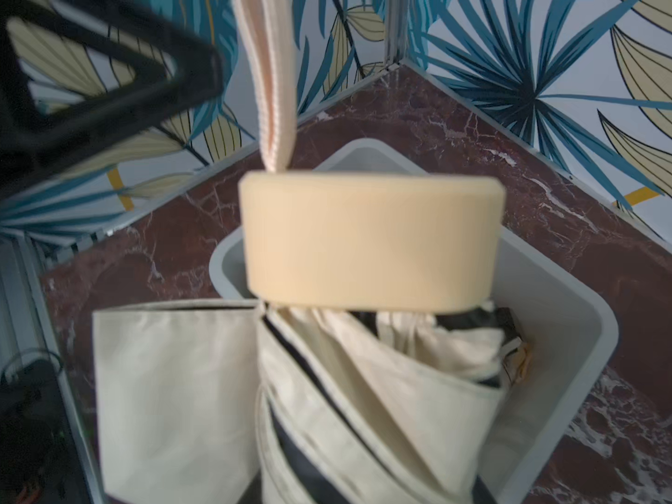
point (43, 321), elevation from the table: 0.000 m
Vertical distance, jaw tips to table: 0.275 m
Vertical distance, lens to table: 0.383 m
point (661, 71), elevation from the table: 0.147 m
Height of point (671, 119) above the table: 0.111 m
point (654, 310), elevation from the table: 0.000 m
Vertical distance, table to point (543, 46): 0.113 m
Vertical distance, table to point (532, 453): 0.147 m
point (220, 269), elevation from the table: 0.147 m
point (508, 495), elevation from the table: 0.146 m
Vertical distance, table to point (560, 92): 0.076 m
